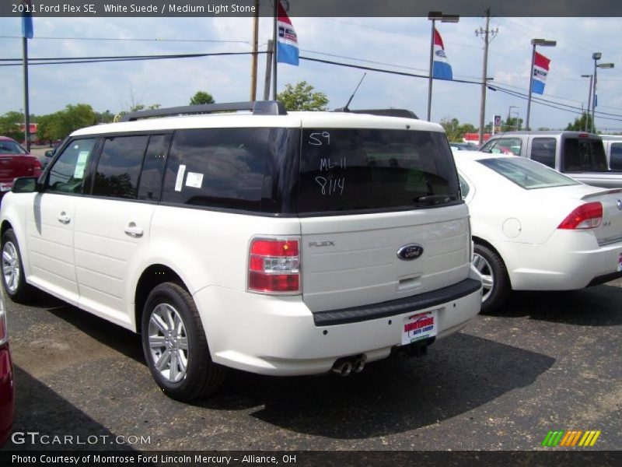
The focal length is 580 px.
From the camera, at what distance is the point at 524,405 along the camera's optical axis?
12.5ft

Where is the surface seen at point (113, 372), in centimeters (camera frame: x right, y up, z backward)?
(-146, -103, -429)

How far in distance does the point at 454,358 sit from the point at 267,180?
94.3 inches

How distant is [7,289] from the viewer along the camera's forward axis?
613cm

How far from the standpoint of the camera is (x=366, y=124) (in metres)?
3.61

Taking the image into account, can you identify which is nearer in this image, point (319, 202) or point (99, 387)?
point (319, 202)

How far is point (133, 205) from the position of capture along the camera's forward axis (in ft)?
13.5

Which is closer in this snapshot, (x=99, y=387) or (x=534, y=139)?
(x=99, y=387)

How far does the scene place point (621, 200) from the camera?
18.8 feet

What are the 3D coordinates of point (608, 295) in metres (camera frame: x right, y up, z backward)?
(3.42, -0.71, -6.64)

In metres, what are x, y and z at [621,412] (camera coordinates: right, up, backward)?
(2.00, -1.16, -3.73)

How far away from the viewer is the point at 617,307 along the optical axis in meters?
6.16

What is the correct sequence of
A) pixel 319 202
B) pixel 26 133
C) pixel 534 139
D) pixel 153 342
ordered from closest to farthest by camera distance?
pixel 319 202 < pixel 153 342 < pixel 534 139 < pixel 26 133

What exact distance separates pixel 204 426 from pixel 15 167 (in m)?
11.1

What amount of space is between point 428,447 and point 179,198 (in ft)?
7.07

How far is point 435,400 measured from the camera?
390cm

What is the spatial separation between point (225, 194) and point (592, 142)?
28.1 feet

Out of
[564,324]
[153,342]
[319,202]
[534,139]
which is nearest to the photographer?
[319,202]

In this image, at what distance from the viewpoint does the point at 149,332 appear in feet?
13.1

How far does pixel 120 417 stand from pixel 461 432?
2.08 metres

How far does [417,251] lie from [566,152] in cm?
695

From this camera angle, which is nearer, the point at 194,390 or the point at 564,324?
the point at 194,390

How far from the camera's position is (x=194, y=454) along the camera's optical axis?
3166mm
